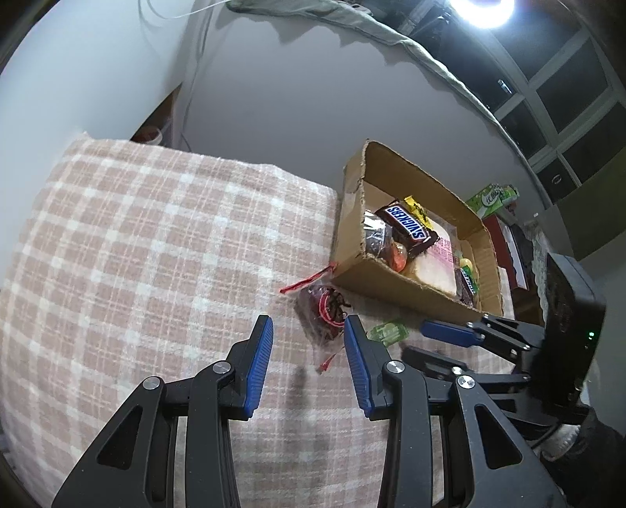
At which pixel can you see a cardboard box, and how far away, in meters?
[395,281], 0.189 meters

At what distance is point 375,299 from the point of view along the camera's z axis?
0.795ft

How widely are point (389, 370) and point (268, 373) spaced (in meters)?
0.125

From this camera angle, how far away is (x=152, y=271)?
0.538ft

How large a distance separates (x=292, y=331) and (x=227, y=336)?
54 millimetres

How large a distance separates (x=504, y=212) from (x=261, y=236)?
1007 millimetres

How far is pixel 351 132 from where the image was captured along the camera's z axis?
630 millimetres

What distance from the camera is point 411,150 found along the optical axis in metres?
0.668

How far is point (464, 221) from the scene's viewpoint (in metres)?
0.332

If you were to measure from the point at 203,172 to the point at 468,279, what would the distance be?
37.6 cm

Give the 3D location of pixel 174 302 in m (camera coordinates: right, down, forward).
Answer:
(-0.104, 0.033, 0.164)

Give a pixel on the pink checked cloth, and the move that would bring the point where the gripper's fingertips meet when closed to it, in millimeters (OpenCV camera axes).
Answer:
[137,253], offset (-141, -40, 32)

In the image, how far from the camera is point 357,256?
0.596 feet

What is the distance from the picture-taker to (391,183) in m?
0.301

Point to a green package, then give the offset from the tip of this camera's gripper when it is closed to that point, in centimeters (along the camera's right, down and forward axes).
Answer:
(491,199), offset (72.8, -27.7, 60.2)

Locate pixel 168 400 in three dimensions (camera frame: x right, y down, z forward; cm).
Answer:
(-4.9, 4.9, 6.3)

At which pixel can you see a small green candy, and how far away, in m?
(387, 332), 0.229 m

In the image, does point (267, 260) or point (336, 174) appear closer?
point (267, 260)

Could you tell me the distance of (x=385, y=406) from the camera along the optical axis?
6.5 cm

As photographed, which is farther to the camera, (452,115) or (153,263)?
(452,115)

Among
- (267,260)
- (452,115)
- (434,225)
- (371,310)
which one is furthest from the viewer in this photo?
(452,115)
